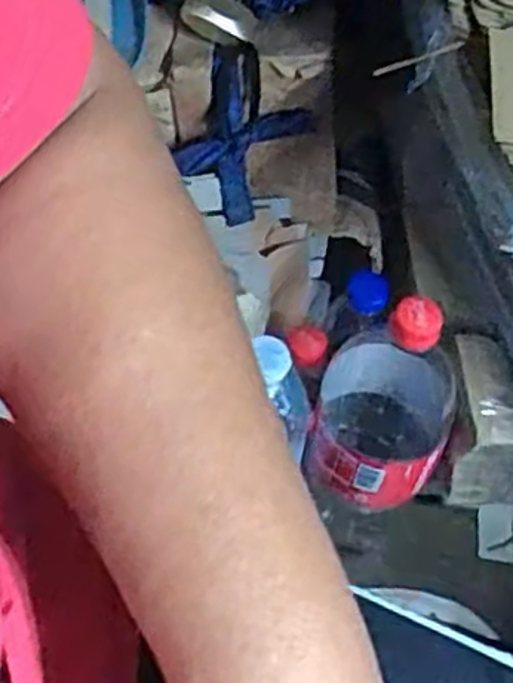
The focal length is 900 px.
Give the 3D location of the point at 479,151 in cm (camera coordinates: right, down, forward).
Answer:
(11.4, -9.7, 45.0)

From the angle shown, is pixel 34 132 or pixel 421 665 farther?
pixel 421 665

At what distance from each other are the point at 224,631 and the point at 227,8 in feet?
1.483

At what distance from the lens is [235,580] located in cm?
23.2

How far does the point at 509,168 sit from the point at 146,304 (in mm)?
248

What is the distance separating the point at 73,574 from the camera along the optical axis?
301 mm

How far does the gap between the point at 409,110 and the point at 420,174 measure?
0.052 m

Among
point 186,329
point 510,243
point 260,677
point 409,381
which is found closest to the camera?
point 260,677

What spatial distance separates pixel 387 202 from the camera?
707 millimetres

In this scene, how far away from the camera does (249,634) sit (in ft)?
0.750

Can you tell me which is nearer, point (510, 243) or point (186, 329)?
point (186, 329)

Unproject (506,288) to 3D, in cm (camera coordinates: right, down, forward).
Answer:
(17.9, -3.9, 64.5)

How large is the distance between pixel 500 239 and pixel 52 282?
0.863ft

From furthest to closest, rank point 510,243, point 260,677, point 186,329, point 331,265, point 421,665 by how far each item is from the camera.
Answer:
point 331,265 > point 510,243 > point 421,665 > point 186,329 > point 260,677

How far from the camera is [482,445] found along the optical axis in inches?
24.72

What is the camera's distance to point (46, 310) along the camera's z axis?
0.830ft

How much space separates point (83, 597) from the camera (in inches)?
11.71

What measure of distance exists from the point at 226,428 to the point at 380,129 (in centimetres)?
48.6

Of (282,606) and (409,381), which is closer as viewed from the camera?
(282,606)

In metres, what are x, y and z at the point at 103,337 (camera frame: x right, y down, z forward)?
(-0.042, -0.002, 0.250)

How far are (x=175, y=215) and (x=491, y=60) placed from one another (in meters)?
0.263

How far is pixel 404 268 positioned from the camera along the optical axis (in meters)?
0.712

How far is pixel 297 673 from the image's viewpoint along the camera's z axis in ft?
0.746
